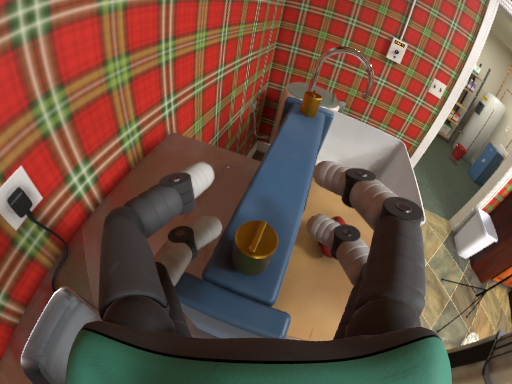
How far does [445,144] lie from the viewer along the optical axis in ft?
11.109

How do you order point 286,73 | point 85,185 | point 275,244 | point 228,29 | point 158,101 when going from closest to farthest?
point 275,244, point 85,185, point 158,101, point 228,29, point 286,73

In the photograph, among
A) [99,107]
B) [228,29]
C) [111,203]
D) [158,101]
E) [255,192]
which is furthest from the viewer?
[228,29]

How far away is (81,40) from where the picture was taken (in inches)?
8.98

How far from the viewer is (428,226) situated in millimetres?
1787

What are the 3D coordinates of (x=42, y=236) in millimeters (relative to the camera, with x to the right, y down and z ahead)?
(-410, 85, 283)

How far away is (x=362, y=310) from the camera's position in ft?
0.139

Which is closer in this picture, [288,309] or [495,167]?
[288,309]

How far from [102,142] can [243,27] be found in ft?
2.513

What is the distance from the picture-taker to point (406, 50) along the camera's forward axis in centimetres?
102.9

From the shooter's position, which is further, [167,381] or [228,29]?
[228,29]

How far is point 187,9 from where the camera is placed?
1.411ft

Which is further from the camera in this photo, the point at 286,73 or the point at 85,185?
the point at 286,73

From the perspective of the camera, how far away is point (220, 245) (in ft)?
0.556

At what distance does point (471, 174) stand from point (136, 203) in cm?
490.5

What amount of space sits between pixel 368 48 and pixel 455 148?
3631 millimetres

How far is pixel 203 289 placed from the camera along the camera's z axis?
14.4cm

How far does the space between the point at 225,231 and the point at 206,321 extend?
3.28 inches

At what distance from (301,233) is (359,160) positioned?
3.184 feet

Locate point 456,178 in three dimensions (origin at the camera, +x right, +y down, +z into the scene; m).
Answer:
(3.250, -0.219, 2.583)

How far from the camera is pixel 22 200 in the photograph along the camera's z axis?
21.1cm

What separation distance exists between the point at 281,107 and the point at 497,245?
2461 millimetres

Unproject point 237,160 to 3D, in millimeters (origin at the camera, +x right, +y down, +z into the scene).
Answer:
(-50, -85, 595)
